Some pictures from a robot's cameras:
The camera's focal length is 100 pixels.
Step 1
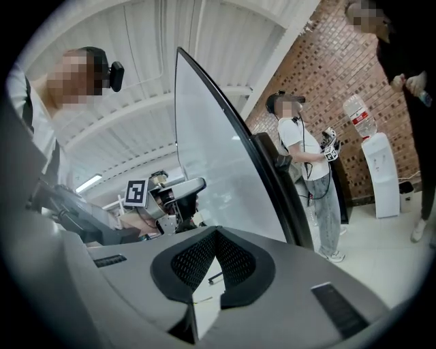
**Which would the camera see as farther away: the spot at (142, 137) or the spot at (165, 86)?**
The spot at (142, 137)

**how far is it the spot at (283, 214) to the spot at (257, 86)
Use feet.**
8.9 ft

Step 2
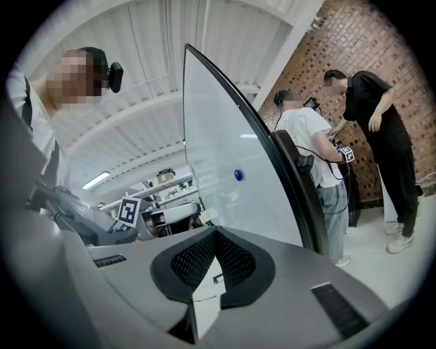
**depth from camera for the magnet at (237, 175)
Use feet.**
1.0 ft

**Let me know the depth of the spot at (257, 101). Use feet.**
7.0 ft

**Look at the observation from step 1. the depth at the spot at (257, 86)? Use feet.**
5.8 ft

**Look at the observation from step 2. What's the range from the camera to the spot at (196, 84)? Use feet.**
1.2 ft

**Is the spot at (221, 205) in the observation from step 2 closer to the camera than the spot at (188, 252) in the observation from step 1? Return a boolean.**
False

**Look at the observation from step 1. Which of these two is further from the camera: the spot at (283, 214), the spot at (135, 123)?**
The spot at (135, 123)

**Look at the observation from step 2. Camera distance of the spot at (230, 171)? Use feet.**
1.1 ft

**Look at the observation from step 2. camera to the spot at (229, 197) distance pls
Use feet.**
1.4 ft

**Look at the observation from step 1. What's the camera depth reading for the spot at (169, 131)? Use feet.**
8.3 ft

